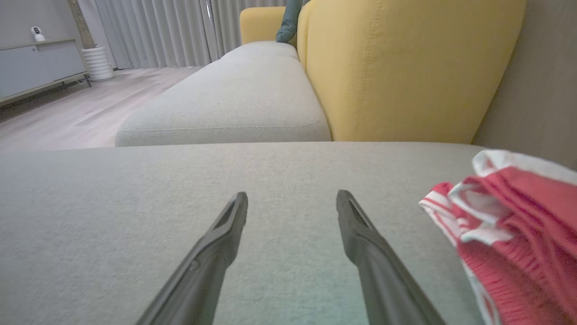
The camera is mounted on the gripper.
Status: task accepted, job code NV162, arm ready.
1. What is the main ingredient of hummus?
Chickpeas
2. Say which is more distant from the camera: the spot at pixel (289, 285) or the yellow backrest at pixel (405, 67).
The yellow backrest at pixel (405, 67)
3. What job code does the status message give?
The job code is NV162.
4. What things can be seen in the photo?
There is a sofa, a crumpled red and white cloth, a cabinet, curtains, a ribbed white pot and a pair of gripper fingers.
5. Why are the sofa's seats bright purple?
The seats aren't purple; they are a light grey.
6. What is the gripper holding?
Nothing
